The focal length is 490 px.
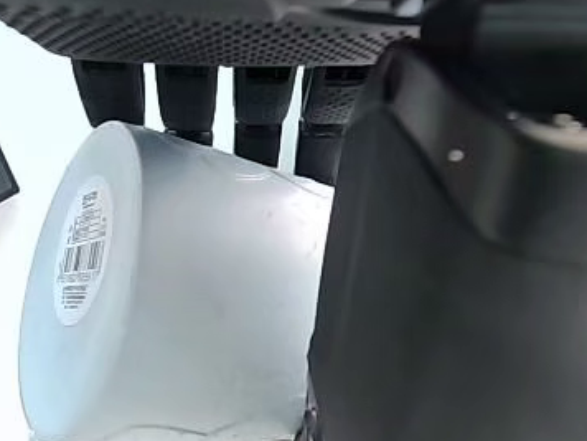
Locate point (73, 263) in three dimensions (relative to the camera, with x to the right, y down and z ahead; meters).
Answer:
(-0.049, 0.010, 0.105)

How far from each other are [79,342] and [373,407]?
57mm

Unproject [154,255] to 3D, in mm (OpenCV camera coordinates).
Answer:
(-25, 6, 86)

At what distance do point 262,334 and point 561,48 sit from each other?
0.213 ft

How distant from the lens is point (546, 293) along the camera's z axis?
0.051m

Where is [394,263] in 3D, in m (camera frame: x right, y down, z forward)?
(0.011, 0.005, 0.055)

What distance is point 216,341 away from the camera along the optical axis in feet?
0.292

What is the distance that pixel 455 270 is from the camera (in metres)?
0.051

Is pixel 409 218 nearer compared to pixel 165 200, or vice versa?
pixel 409 218

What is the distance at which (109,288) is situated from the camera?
8.8 centimetres

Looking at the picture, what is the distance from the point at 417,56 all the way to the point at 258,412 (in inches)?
2.87

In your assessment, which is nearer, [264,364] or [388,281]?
[388,281]

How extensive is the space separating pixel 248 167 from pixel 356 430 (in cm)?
5.4

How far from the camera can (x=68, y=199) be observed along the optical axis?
0.395ft

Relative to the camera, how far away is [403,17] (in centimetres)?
6.4

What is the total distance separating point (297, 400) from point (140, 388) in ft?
0.102

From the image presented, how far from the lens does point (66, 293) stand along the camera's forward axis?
102 mm

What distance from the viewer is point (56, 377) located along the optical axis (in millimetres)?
92

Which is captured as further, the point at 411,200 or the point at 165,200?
the point at 165,200

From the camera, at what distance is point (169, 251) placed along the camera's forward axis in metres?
0.087
